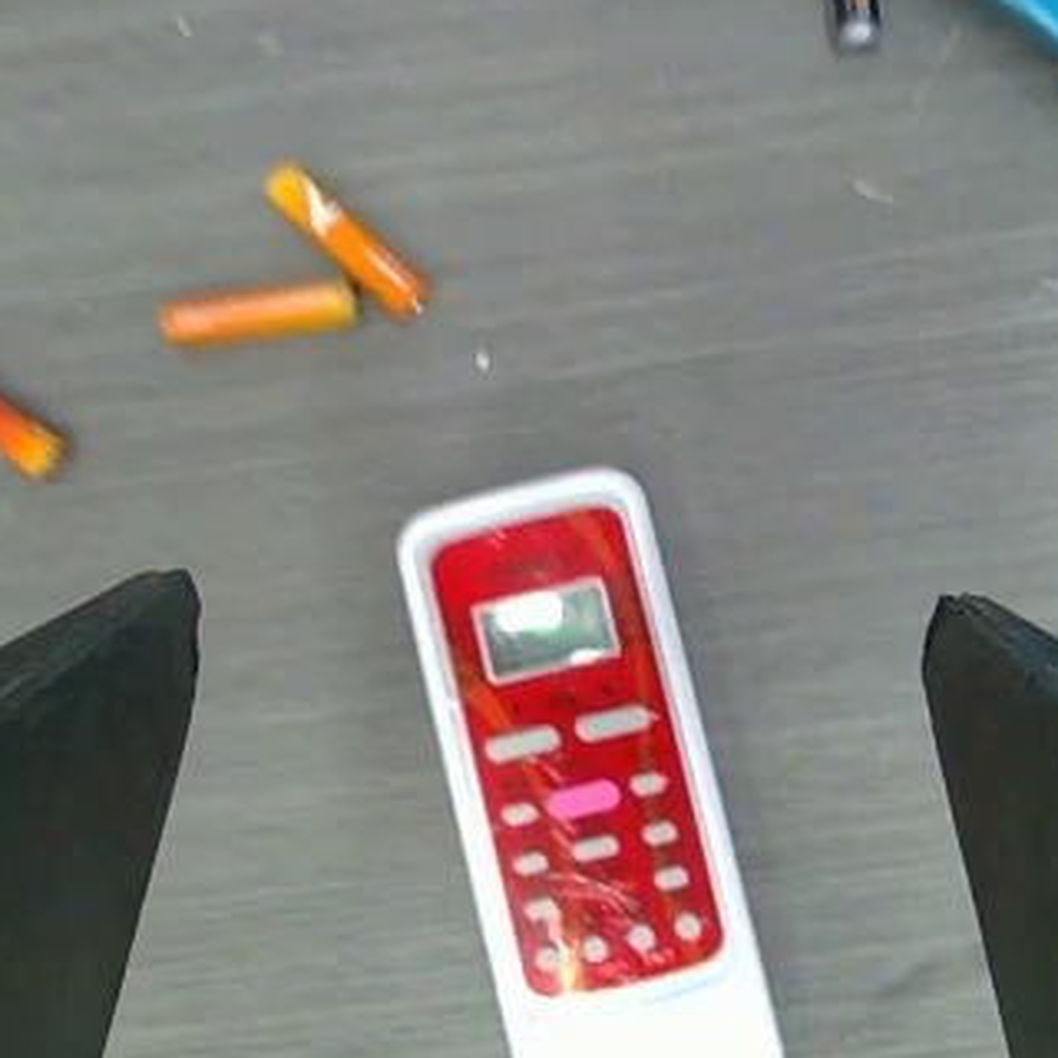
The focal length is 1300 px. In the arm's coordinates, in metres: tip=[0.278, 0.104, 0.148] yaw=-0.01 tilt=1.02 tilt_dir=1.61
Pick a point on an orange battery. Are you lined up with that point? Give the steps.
Orange battery: at (365, 259)
Spot straight below the gripper: (612, 627)
Error right in the image ≈ -0.055 m
Error up in the image ≈ 0.079 m
Image right, in the arm's axes = (cos(yaw), sin(yaw)) = (cos(-0.01), sin(-0.01)) = (1.000, -0.010)
Image up, in the arm's axes = (-sin(yaw), cos(yaw)) = (0.010, 1.000)
Move = error right × image right + error up × image up = -0.055 × (1.000, -0.010) + 0.079 × (0.010, 1.000) = (-0.054, 0.080) m
Target = tip + move = (0.278, 0.104) + (-0.054, 0.080) = (0.224, 0.184) m
Length of the move = √((-0.054)² + 0.080²) = 0.097 m
Lined up (within 0.02 m)? 0.097 ≥ 0.02, so no
